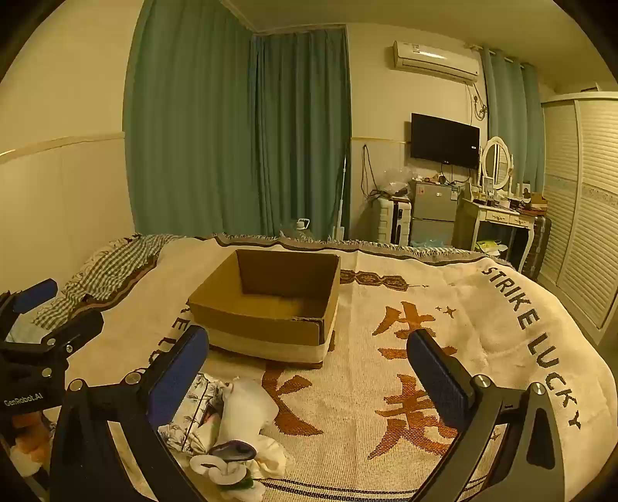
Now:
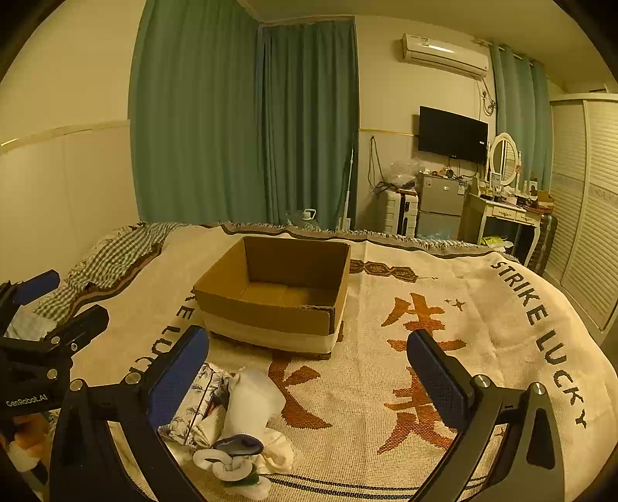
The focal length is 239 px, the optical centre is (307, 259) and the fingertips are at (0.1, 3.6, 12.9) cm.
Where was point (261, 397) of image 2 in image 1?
[255, 405]
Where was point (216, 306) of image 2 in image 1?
[211, 318]
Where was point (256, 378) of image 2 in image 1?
[249, 387]
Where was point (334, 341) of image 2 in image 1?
[325, 351]
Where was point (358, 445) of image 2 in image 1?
[349, 451]
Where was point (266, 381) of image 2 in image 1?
[259, 390]
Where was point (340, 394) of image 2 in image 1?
[331, 402]
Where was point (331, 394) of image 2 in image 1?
[323, 402]
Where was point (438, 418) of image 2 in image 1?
[429, 424]
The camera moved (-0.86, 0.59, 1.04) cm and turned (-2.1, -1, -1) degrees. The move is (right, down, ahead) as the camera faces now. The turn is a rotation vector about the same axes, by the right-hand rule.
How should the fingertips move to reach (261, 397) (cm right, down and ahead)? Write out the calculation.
In image 1: (255, 405)
Lens distortion: too large to triangulate
Depth: about 22.1 cm
Right of the camera: about -4.9 cm
Down from the camera: about 14.8 cm
Offset = (right, down, depth) - fingertips = (-4.9, 14.8, 22.1) - (0.1, 3.6, 12.9) = (-5.0, 11.2, 9.2) cm
Is that point where the fingertips would close? no
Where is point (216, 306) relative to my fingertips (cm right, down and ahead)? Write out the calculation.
In image 1: (211, 318)
Lens distortion: small
Without the rotation = (211, 318) rotated by (2.1, 1, 1) degrees = (216, 307)
Shift in y = 307 - 306 = 1 px, too small to triangulate
Depth: about 32.3 cm
Right of the camera: about -13.1 cm
Down from the camera: about 6.8 cm
Offset = (right, down, depth) - fingertips = (-13.1, 6.8, 32.3) - (0.1, 3.6, 12.9) = (-13.2, 3.2, 19.4) cm
Is that point where the fingertips would close? no
